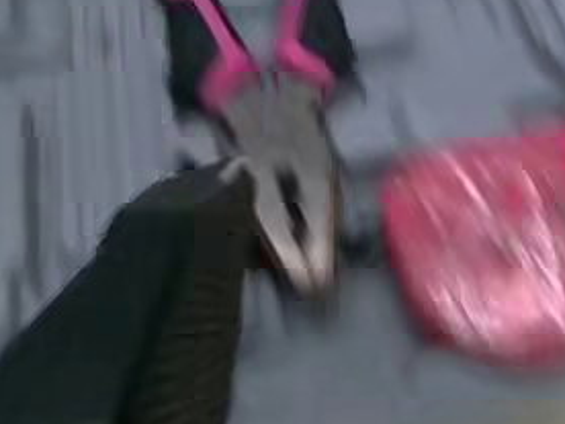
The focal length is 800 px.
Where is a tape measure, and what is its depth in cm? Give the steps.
Location: (514, 240)
Endpoints: (469, 139), (557, 361)
Span in the image = sqrt((557 - 469)**2 + (361 - 139)**2) = 239 px
Actual span ~ 5.7 cm
Depth = focal length * actual span / span in the image = 800 * 5.7 / 239 = 19.1 cm
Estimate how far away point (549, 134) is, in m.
0.203
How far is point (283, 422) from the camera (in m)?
0.164
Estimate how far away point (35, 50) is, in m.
0.226
